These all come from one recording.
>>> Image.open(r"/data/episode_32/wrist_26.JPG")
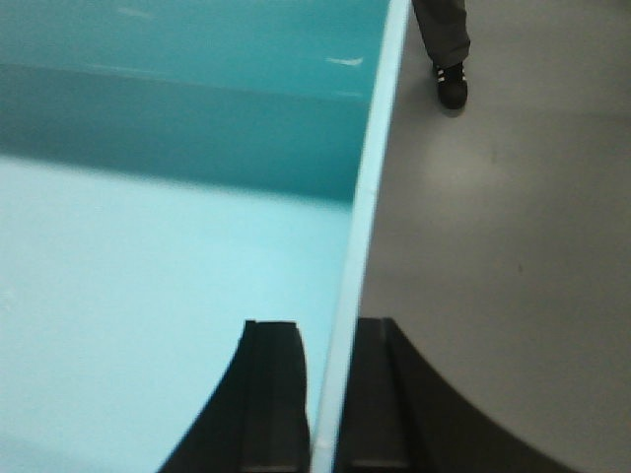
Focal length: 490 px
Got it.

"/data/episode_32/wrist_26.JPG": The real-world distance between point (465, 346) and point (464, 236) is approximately 0.9 ft.
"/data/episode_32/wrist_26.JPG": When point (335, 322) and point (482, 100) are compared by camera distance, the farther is point (482, 100).
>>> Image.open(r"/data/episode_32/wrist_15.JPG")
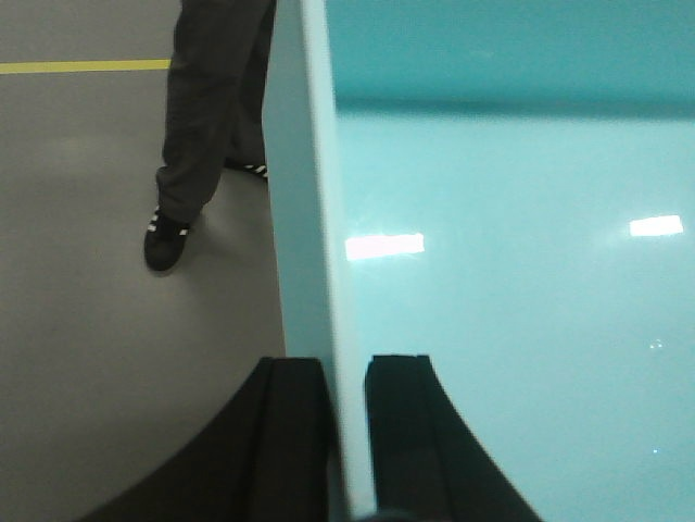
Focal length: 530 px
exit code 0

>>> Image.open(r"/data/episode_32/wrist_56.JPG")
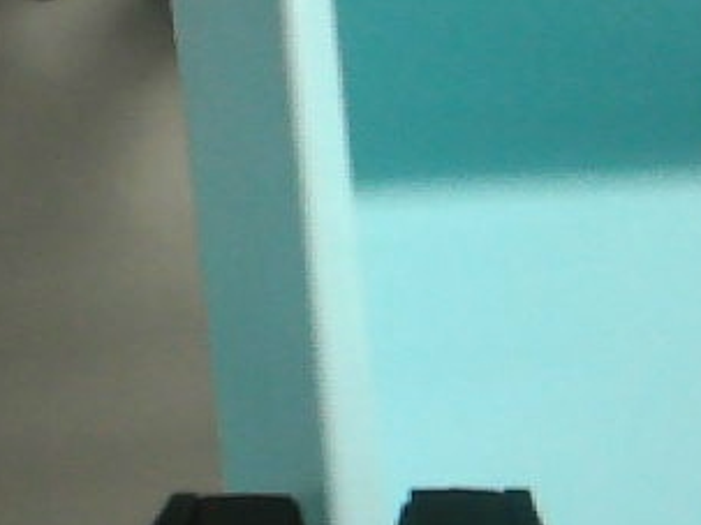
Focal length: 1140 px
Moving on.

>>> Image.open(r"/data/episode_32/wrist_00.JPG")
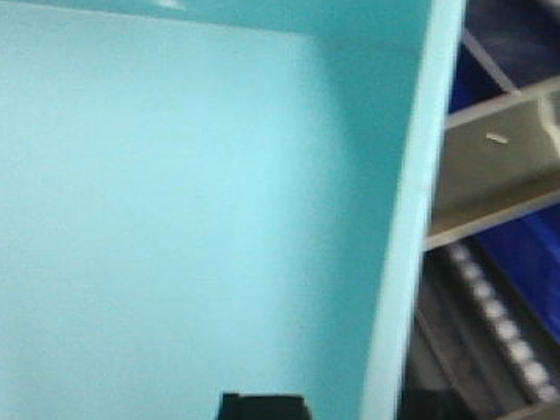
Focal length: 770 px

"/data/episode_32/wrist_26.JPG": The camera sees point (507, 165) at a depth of 4.4 ft.
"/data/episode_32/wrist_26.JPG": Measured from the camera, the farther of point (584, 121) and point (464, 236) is point (584, 121).
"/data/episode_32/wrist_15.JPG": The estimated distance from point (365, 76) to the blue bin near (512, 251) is 0.3 ft.
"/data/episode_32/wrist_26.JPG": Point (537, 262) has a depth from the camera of 3.8 ft.
